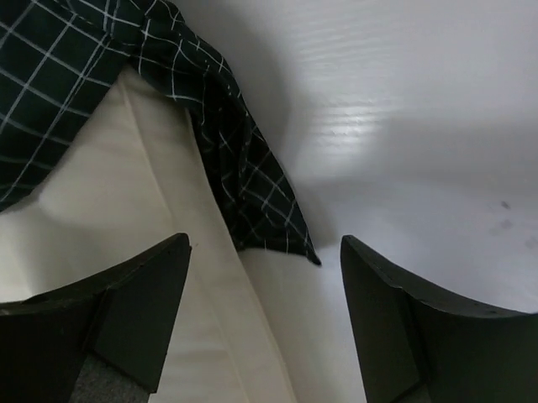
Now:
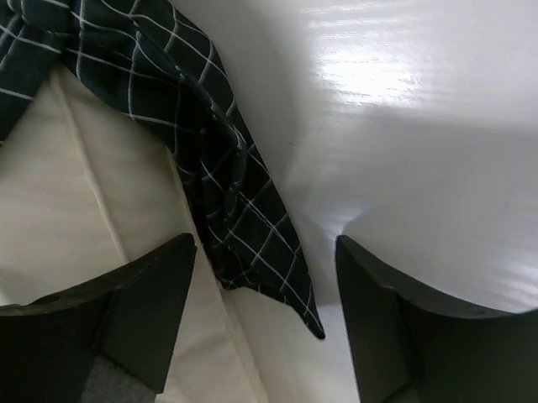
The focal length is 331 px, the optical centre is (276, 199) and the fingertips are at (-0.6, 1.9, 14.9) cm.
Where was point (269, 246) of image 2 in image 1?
[273, 196]
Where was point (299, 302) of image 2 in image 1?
[299, 236]
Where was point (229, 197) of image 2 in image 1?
[241, 158]
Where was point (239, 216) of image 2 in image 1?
[248, 177]
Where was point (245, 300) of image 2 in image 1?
[252, 255]
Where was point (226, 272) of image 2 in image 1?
[237, 229]
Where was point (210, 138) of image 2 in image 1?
[225, 114]
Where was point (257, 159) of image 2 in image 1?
[259, 135]
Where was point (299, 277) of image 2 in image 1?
[297, 219]
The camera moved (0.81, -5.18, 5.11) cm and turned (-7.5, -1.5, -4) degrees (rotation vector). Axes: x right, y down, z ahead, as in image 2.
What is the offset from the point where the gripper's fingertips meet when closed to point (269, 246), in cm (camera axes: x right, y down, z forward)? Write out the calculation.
Same point in image 1: (273, 196)
Lens distortion: small
Without the rotation = (273, 196) rotated by (7.5, 1.5, 4) degrees = (283, 152)
Shift in y = 152 - 246 = -94 px
Pixels from centre = 152 - 199 = -47 px
Depth = (focal length * move down - pixels from centre * move ahead) / shift = (331 * (-5.18) - (-47) * 5.11) / (-94) = (-1714.58 - (-240.17)) / (-94) = -1474.41 / (-94) = 15.7 cm
Right of the camera = (x - centre x) * depth / focal length = (269 - 276) * 15.7 / 331 = -0.3 cm
Down from the camera = (y - centre y) * depth / focal length = (246 - 199) * 15.7 / 331 = 2.2 cm
From the fingertips = (right, down, depth) - fingertips = (-0.3, 2.2, 15.7) - (-0.6, 1.9, 14.9) = (0.3, 0.3, 0.8) cm
Would closing now pinch that exact spot? yes
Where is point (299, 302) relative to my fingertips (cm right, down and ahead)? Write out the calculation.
Same point in image 1: (299, 236)
Lens distortion: small
Without the rotation = (299, 236) rotated by (7.5, 1.5, 4) degrees = (306, 194)
Shift in y = 194 - 302 = -108 px
Pixels from centre = 194 - 199 = -5 px
Depth = (focal length * move down - pixels from centre * move ahead) / shift = (331 * (-5.18) - (-5) * 5.11) / (-108) = (-1714.58 - (-25.55)) / (-108) = -1689.03 / (-108) = 15.6 cm
Right of the camera = (x - centre x) * depth / focal length = (299 - 276) * 15.6 / 331 = 1.1 cm
Down from the camera = (y - centre y) * depth / focal length = (302 - 199) * 15.6 / 331 = 4.9 cm
From the fingertips = (right, down, depth) - fingertips = (1.1, 4.9, 15.6) - (-0.6, 1.9, 14.9) = (1.7, 3.0, 0.7) cm
Would closing now pinch that exact spot? no
